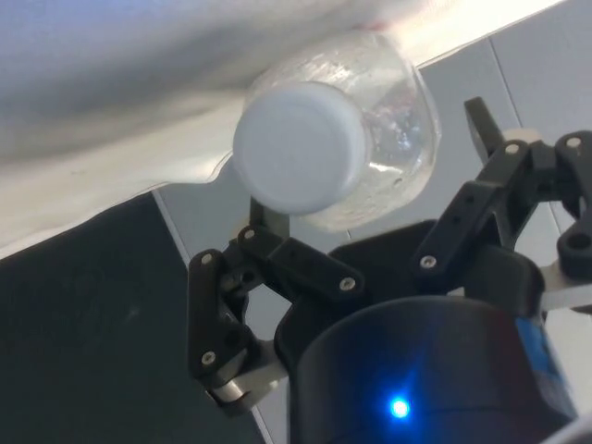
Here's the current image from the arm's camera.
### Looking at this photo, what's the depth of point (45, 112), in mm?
Approx. 136 millimetres.

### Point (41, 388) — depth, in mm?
Approx. 893 millimetres.

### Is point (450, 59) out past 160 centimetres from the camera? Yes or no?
No.

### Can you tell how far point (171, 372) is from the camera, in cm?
Approx. 115.4 centimetres.

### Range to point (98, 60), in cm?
Approx. 11.3 centimetres.

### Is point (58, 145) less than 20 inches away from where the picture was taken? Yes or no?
Yes.

